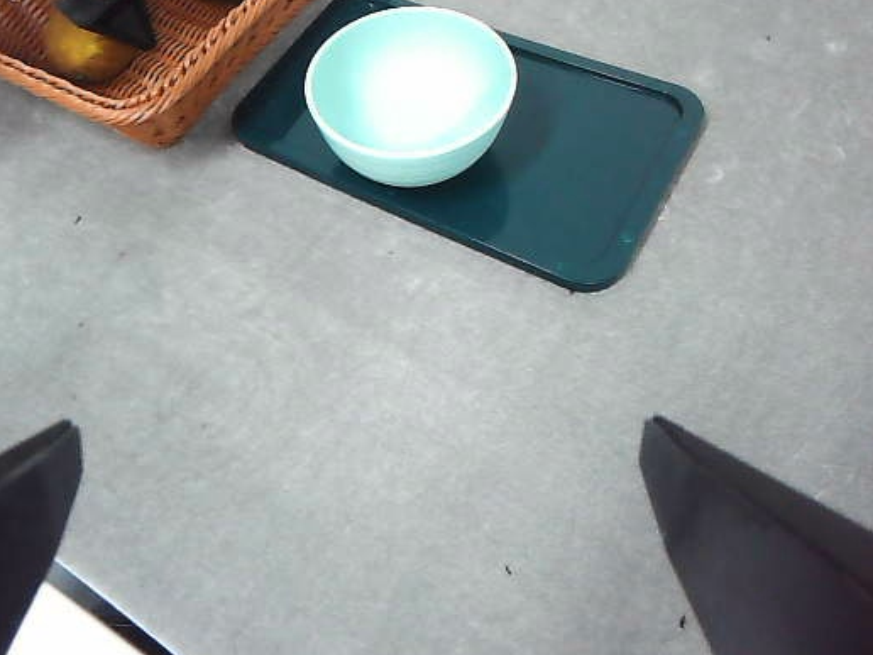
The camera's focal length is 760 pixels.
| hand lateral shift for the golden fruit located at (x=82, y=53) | 179 mm left |
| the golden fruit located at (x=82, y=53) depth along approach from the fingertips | 402 mm |
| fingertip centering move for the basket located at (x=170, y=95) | 110 mm left / 1 mm up |
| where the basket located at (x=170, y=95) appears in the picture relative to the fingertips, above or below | above |
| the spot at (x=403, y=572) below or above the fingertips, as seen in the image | below |
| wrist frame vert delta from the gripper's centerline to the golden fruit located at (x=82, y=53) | 18 mm up |
